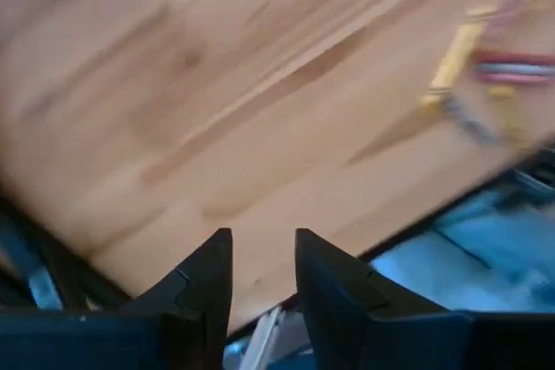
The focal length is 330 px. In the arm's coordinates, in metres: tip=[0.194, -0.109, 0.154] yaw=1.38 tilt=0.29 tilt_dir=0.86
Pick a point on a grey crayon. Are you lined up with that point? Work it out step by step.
Grey crayon: pixel (512, 68)
Where the gripper would land: (194, 111)
Gap right in the image ≈ 0.287 m
Gap up in the image ≈ 0.024 m
Image right, in the arm's axes = (cos(yaw), sin(yaw)) = (cos(1.38), sin(1.38)) = (0.190, 0.982)
Image up, in the arm's axes = (-sin(yaw), cos(yaw)) = (-0.982, 0.190)
Move = gap right * image right + gap up * image up = 0.287 * (0.190, 0.982) + 0.024 * (-0.982, 0.190) = (0.031, 0.286) m
Goal = tip + move = (0.194, -0.109) + (0.031, 0.286) = (0.225, 0.177) m
Length of the move = sqrt(0.031^2 + 0.286^2) = 0.288 m
Lined up (within 0.02 m)? 0.288 >= 0.02, so no
